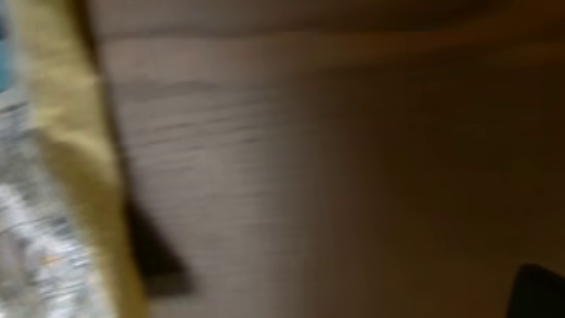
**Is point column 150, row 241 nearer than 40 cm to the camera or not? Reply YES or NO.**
YES

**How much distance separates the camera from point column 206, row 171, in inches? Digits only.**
7.8

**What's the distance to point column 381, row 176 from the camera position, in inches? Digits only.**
8.1

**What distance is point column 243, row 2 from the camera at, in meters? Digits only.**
0.163

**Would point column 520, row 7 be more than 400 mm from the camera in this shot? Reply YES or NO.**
NO

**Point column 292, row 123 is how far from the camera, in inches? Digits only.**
7.5

